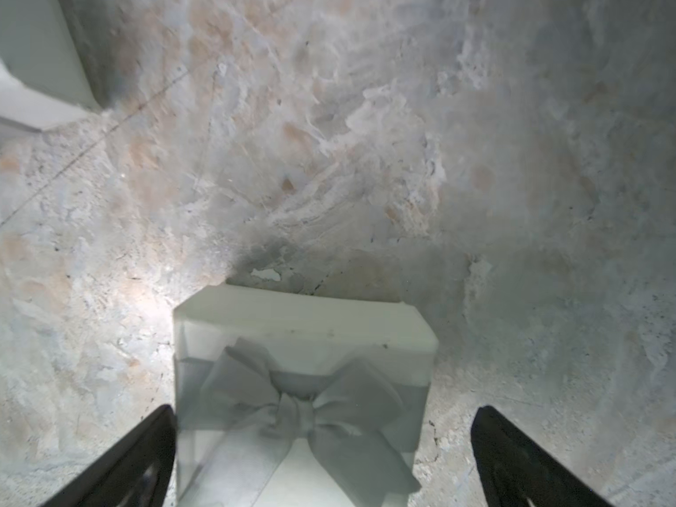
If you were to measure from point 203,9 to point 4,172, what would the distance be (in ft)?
0.308

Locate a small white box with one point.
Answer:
[301, 323]

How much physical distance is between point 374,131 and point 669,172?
110 millimetres

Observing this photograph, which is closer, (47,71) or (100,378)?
(47,71)

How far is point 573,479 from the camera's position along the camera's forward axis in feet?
0.229

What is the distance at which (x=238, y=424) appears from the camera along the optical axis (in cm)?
7.9

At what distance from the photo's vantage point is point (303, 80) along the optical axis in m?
0.106

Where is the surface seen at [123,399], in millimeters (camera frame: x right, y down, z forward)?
(-91, 58, 121)

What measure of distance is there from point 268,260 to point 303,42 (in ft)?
0.242

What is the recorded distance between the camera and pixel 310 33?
0.340 ft

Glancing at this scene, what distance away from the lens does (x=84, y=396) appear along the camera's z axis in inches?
4.71

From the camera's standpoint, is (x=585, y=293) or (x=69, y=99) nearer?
(x=69, y=99)

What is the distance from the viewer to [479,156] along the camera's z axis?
0.113 metres

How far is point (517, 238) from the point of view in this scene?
0.118 metres

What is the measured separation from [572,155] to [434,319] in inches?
2.95

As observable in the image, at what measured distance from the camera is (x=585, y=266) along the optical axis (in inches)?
4.77

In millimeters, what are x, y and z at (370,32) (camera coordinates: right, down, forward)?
(11, -72, 105)

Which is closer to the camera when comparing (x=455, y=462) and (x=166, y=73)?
(x=166, y=73)
